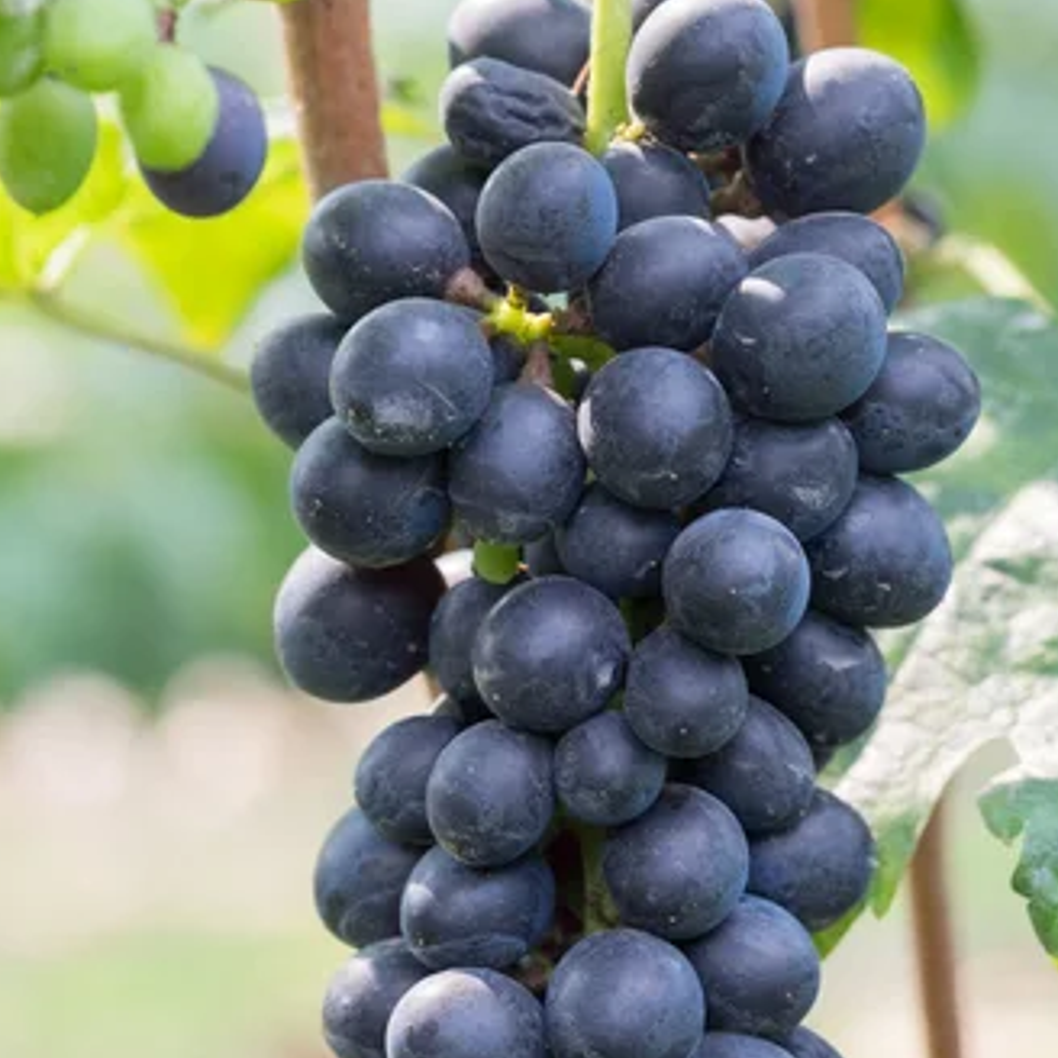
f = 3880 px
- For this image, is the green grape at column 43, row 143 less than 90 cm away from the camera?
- yes
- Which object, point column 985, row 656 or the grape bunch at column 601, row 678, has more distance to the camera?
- point column 985, row 656
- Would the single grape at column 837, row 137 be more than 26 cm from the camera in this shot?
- yes
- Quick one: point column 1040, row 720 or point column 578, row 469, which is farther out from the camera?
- point column 1040, row 720
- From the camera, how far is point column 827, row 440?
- 42.5 cm
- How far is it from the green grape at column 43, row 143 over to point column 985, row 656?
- 15.4 cm
